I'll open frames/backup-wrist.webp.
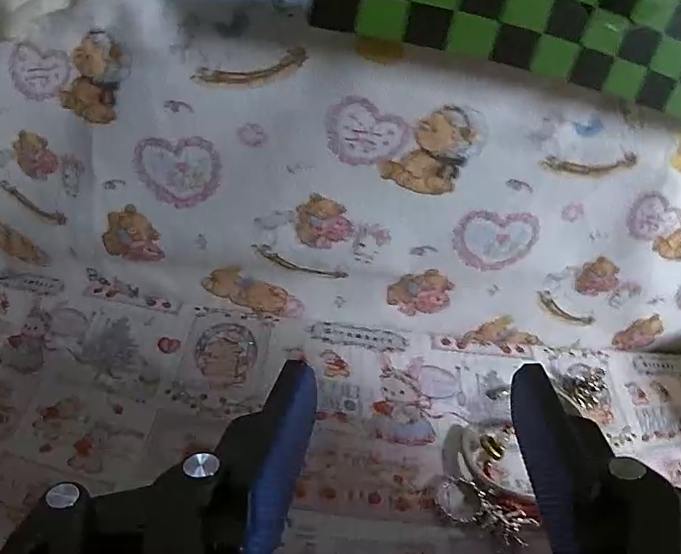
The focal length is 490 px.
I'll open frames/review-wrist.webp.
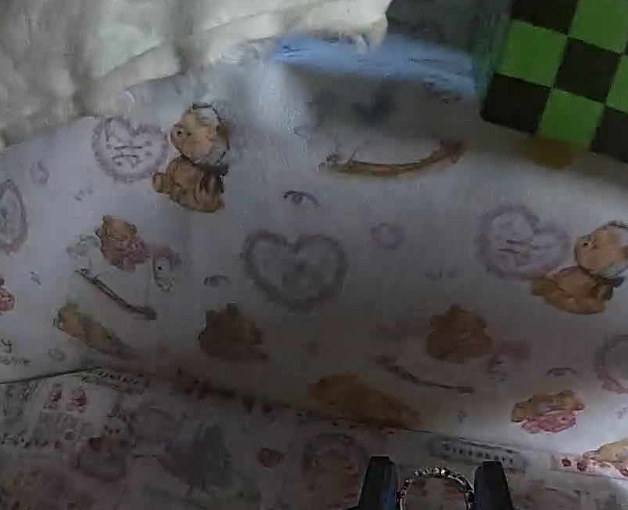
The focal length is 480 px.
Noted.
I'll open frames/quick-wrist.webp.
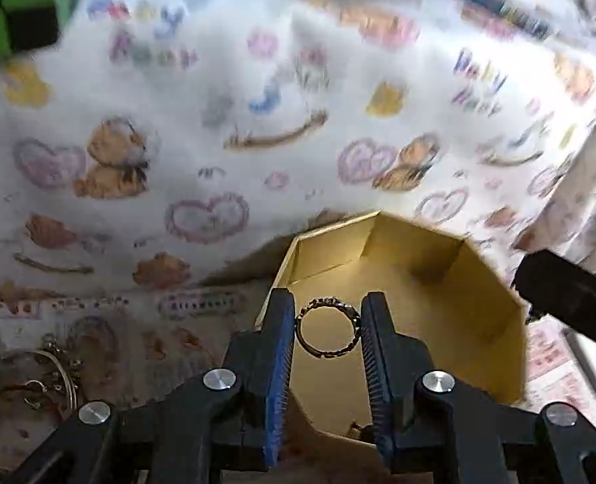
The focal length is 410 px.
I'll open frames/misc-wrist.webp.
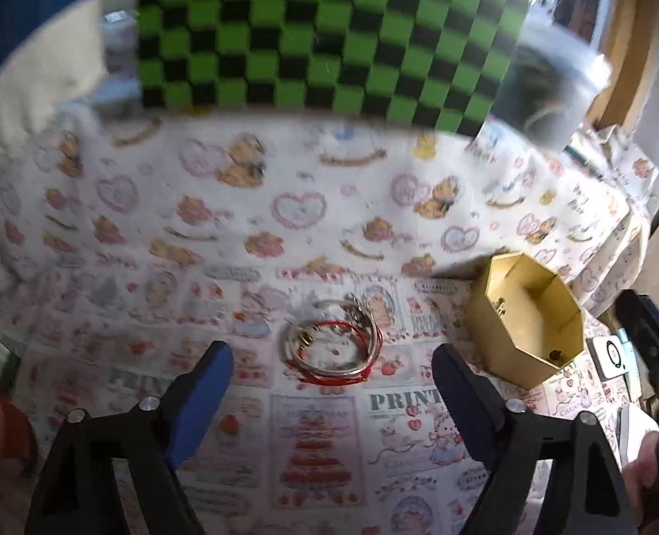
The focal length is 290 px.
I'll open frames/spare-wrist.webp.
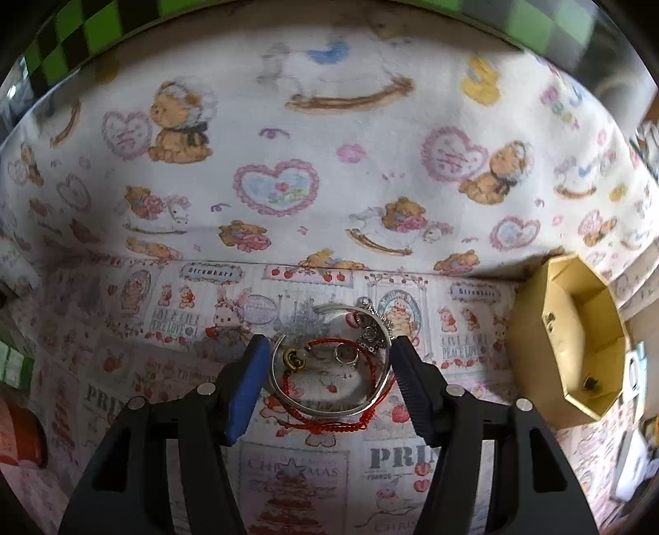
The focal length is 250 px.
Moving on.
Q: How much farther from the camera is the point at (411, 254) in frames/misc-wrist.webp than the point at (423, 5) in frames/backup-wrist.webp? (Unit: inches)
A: 4.5 in
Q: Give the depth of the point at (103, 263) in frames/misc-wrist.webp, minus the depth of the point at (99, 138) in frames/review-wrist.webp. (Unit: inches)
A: 1.9 in
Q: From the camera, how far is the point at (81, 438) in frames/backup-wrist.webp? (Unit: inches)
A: About 6.5 in
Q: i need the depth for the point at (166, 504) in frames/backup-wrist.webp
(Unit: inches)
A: About 2.8 in
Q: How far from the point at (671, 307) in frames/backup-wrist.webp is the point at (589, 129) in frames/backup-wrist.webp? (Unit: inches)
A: About 5.1 in
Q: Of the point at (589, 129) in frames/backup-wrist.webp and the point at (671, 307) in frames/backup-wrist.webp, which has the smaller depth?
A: The point at (589, 129) in frames/backup-wrist.webp
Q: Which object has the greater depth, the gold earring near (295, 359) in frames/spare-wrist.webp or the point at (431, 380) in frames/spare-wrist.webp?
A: The gold earring near (295, 359) in frames/spare-wrist.webp
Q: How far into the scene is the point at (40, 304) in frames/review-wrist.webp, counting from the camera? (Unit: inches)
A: About 8.0 in
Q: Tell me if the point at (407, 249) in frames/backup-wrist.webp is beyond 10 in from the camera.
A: No
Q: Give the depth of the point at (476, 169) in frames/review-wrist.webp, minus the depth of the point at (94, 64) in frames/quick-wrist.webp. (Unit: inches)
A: 1.0 in
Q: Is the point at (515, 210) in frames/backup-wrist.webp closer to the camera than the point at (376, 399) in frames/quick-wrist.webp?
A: No
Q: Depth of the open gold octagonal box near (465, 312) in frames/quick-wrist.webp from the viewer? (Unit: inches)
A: About 8.6 in
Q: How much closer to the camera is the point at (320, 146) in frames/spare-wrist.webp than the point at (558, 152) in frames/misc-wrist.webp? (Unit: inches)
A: 3.7 in
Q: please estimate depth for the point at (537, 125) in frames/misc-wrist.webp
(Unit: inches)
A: About 6.3 in
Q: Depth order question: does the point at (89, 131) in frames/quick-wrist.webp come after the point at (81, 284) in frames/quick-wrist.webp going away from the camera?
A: No
